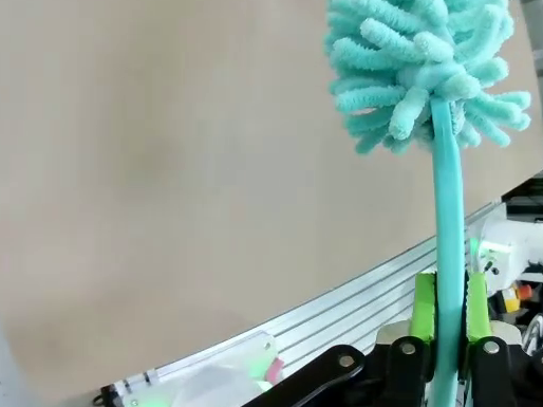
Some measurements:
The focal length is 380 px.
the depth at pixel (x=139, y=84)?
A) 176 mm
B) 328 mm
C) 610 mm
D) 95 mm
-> B)
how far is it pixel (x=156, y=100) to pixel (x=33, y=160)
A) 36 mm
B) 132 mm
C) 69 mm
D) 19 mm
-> B)
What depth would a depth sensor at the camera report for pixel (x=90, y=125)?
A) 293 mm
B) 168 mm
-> A)
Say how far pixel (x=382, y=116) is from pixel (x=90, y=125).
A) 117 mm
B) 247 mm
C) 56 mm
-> B)
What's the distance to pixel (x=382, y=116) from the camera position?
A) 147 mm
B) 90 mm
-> A)
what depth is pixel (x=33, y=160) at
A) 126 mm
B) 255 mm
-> B)
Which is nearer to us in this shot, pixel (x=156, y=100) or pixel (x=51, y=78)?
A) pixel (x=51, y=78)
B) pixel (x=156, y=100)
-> A)
